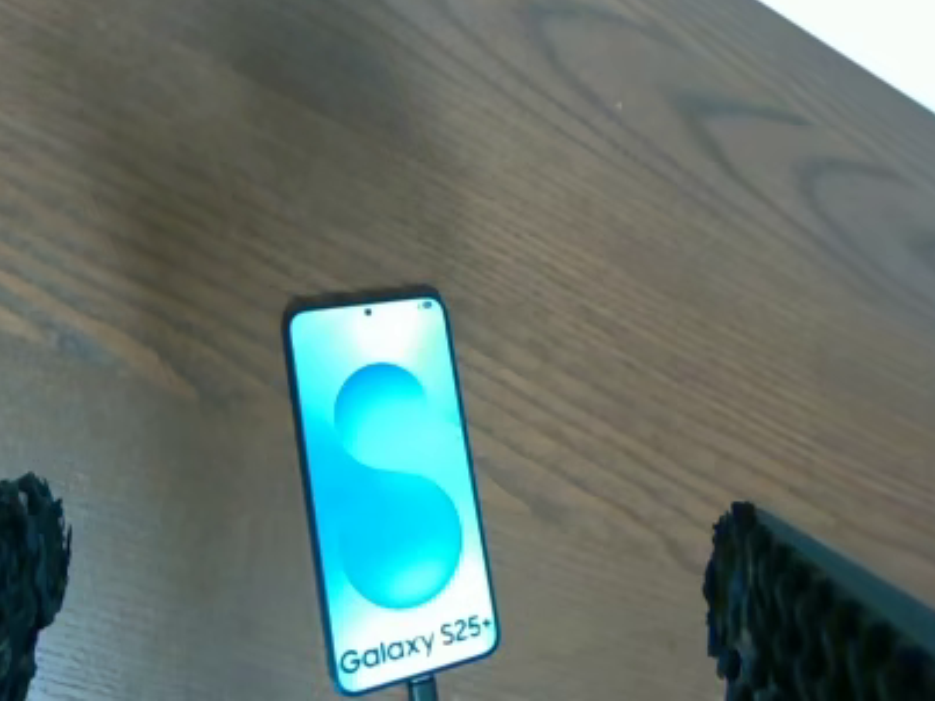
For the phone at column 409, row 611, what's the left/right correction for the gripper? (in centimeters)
right 1.0

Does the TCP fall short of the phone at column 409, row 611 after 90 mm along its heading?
yes

